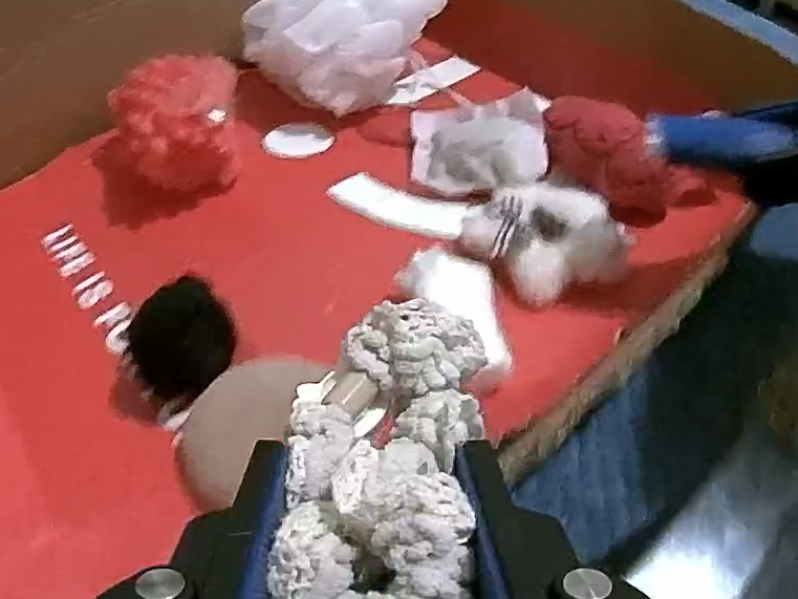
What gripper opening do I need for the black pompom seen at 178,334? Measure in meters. 0.034 m
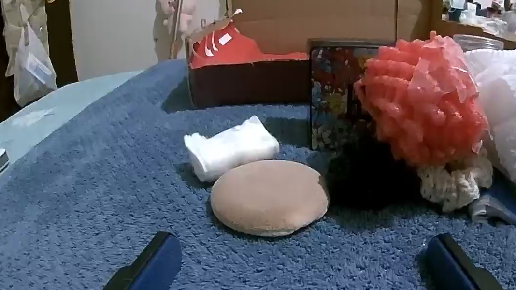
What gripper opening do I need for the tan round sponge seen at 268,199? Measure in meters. 0.051 m
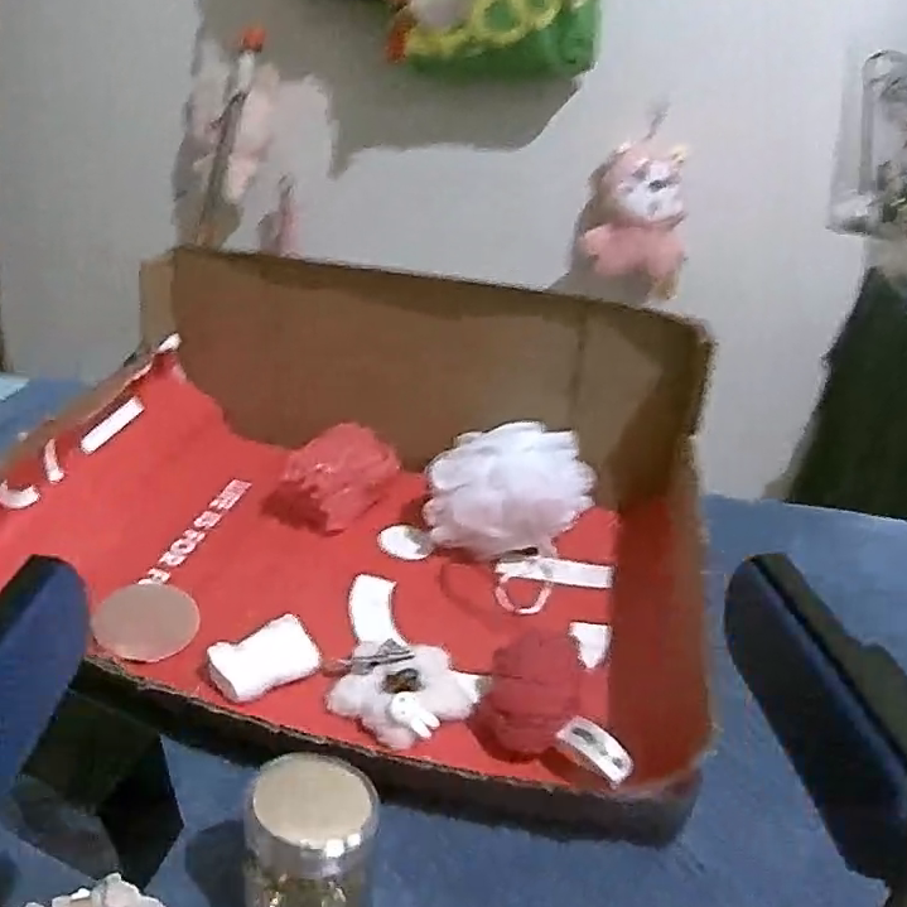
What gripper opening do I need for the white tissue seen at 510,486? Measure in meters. 0.093 m
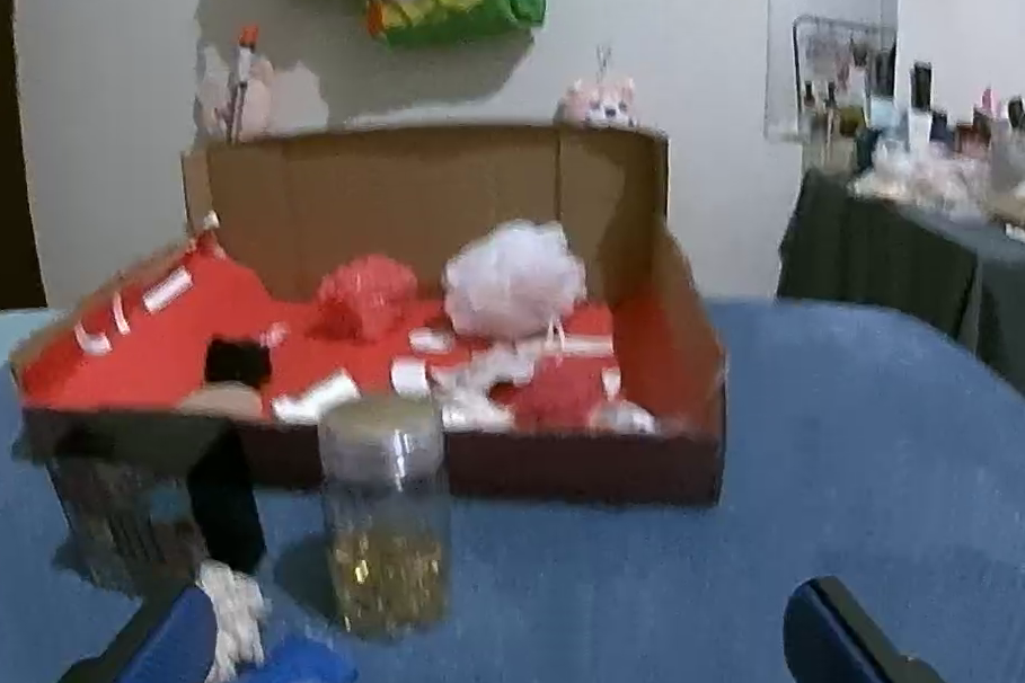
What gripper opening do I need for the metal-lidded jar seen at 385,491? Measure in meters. 0.039 m
